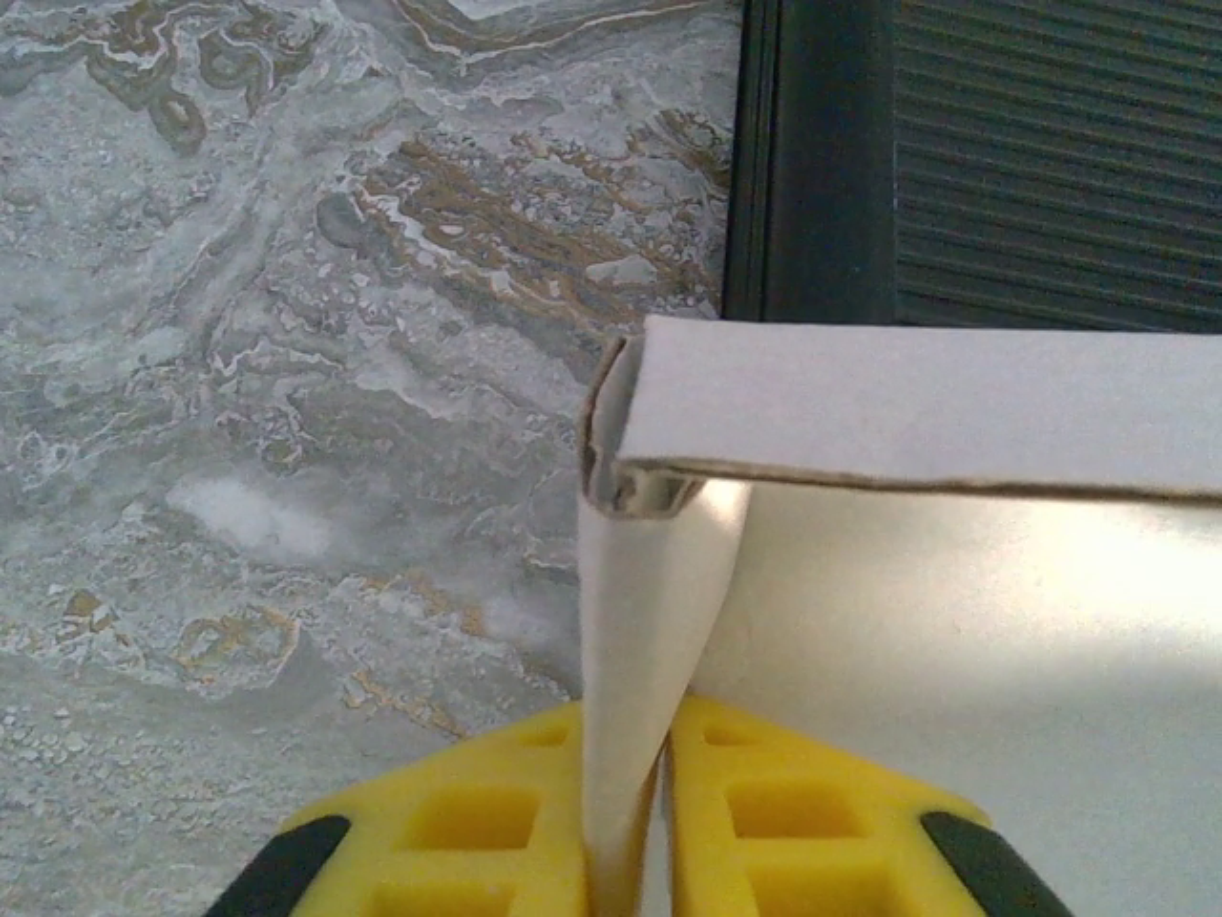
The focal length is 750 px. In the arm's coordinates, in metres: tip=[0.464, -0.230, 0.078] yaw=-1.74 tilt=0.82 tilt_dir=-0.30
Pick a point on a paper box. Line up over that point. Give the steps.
Paper box: pixel (917, 402)
Spot straight below the gripper: (592, 742)
Offset right in the picture ~ 0.015 m
Offset up in the picture ~ 0.024 m
Picture right, in the arm's axes = (cos(yaw), sin(yaw)) = (cos(-1.74), sin(-1.74)) = (-0.168, -0.986)
Picture up, in the arm's axes = (-sin(yaw), cos(yaw)) = (0.986, -0.168)
Move = offset right * picture right + offset up * picture up = 0.015 * (-0.168, -0.986) + 0.024 * (0.986, -0.168) = (0.021, -0.019) m
Target = tip + move = (0.464, -0.230) + (0.021, -0.019) = (0.485, -0.249) m
Length of the move = sqrt(0.021**2 + (-0.019)**2) = 0.028 m
Lined up to begin with (within 0.02 m)? 0.028 >= 0.02, so no
